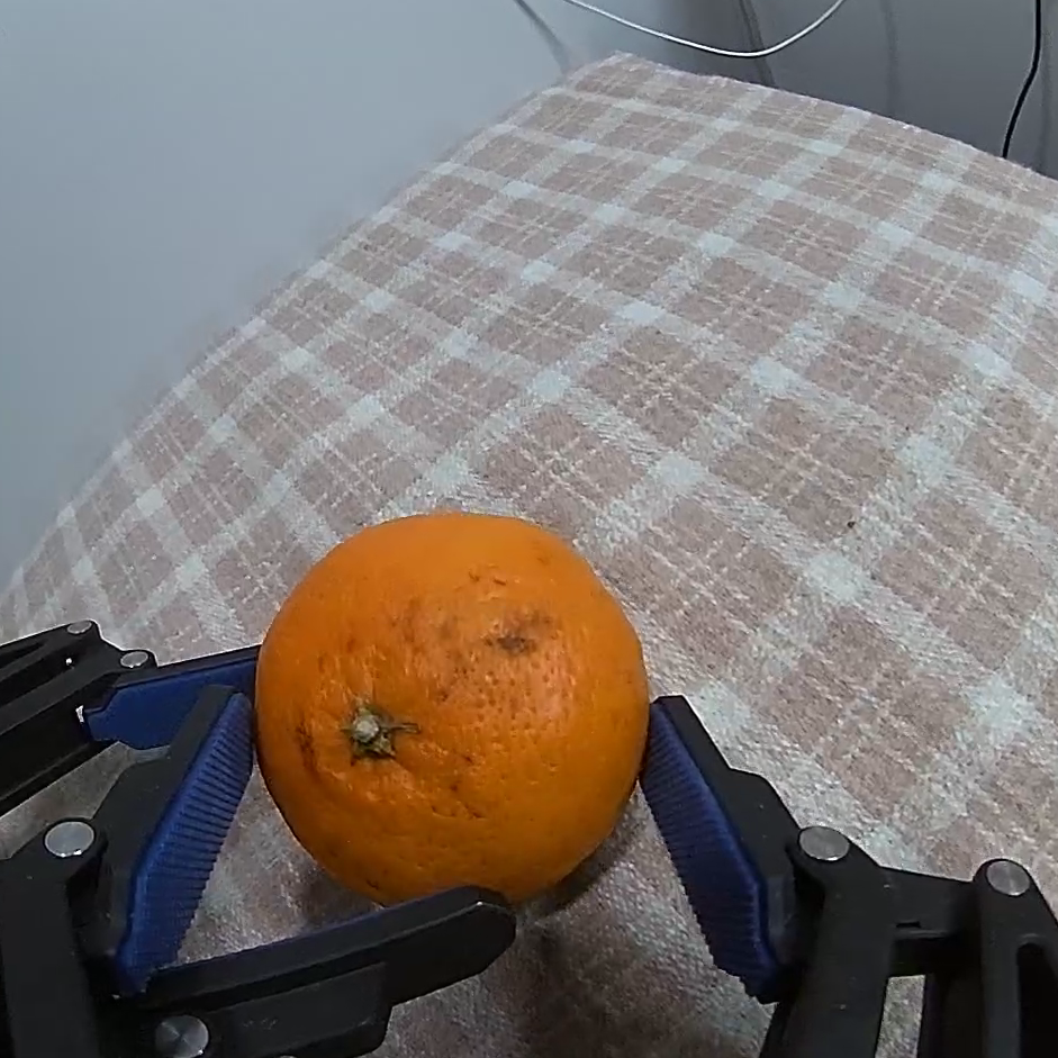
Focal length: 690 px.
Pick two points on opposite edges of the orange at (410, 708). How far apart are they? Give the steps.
True size ≈ 6.5 cm
Endpoints: (256, 712), (648, 702)
Apparent size = √((648 − 256)² + (712 − 702)²) = 392 px
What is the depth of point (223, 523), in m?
0.22
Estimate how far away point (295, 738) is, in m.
0.10
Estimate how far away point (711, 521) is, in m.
0.15
